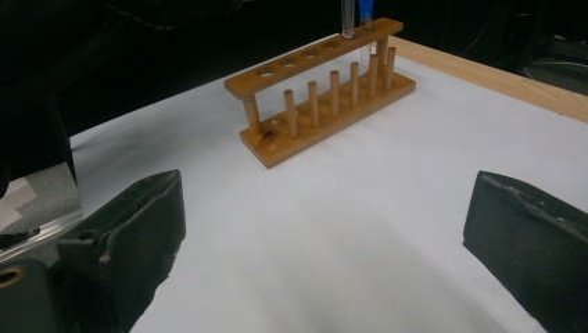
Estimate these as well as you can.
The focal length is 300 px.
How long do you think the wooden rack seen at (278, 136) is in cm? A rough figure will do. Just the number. 20
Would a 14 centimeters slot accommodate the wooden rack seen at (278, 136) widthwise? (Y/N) Y
